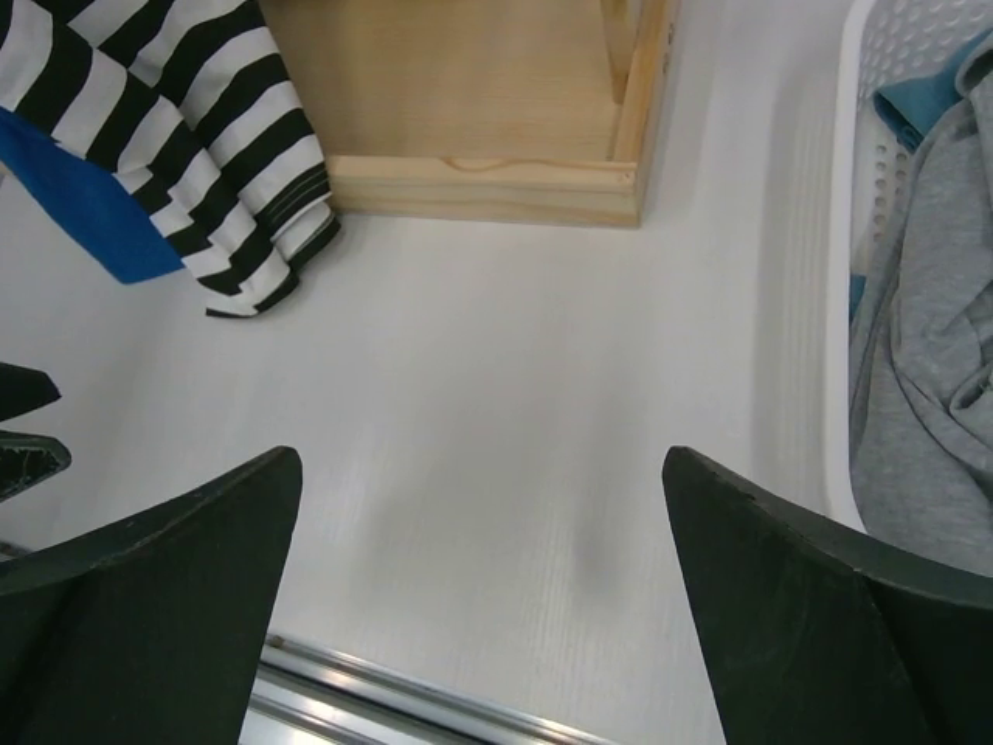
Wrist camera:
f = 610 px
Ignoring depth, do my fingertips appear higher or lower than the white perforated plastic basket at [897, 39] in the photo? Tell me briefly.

In the photo, the fingertips appear lower than the white perforated plastic basket at [897, 39].

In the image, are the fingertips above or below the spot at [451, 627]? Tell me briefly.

The fingertips appear above the spot at [451, 627] in the image.

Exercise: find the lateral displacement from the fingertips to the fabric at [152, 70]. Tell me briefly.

Close to 9.2 in left.

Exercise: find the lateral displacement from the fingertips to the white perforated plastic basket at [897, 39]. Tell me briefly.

Close to 8.9 in right.

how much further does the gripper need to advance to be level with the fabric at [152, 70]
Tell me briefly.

13.8 in more.

